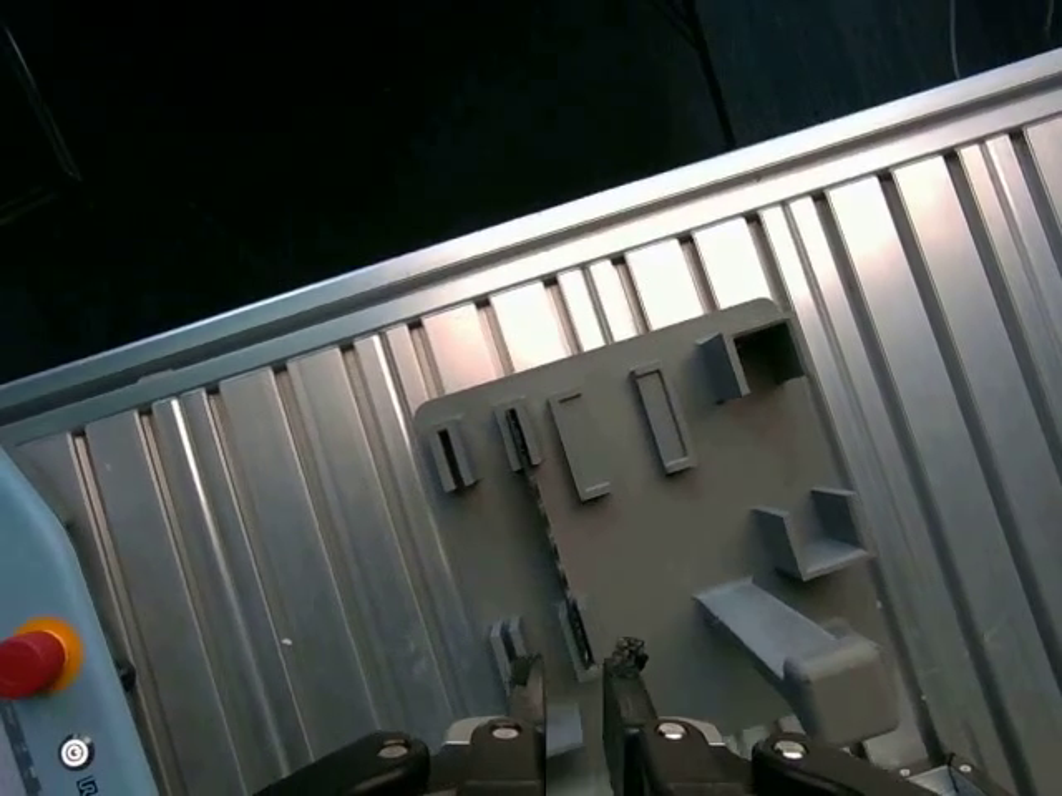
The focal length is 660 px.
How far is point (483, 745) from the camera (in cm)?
11.4
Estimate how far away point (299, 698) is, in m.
0.356
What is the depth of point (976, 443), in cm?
36.0
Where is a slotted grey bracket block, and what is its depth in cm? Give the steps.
Location: (813, 548)
Opposite edges: (768, 548), (857, 520)
Apparent span = √((857 - 768)² + (548 - 520)²) = 93 px
Actual span ≈ 4.5 cm
Depth = focal length × actual span / apparent span = 660 × 4.5 / 93 = 31.9 cm
